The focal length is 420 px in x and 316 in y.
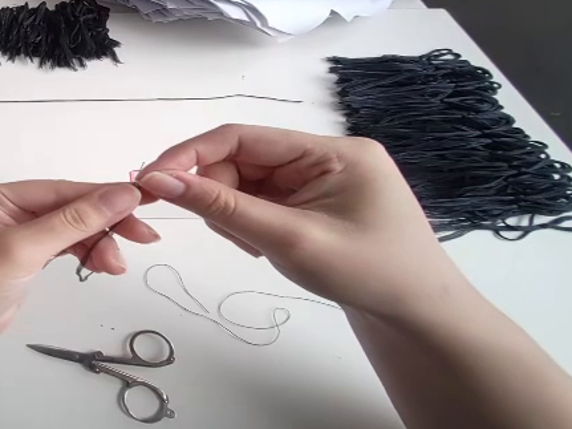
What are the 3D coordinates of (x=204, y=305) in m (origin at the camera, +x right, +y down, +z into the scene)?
(-0.054, 0.094, 0.374)

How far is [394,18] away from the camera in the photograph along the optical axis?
2.024 ft

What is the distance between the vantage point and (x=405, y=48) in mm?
603

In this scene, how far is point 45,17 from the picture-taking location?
1.340ft

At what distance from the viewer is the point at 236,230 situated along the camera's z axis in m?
0.18

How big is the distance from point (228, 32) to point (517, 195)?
0.32 m

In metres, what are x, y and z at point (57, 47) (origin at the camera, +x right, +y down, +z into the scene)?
(-0.197, -0.229, 0.396)

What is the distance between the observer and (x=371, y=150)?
0.20m

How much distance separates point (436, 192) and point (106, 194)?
370 mm

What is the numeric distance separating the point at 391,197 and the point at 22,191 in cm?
13.6

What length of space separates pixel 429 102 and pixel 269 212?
40.4 cm

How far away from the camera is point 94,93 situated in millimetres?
412

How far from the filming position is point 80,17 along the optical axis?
41.1 cm

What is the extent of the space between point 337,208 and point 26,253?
11.4 centimetres

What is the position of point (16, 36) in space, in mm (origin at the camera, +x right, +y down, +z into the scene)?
(-246, -255, 387)

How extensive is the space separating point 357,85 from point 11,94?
0.35m

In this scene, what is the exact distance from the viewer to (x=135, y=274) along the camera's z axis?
1.181ft

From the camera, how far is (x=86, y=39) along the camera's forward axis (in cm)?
40.9
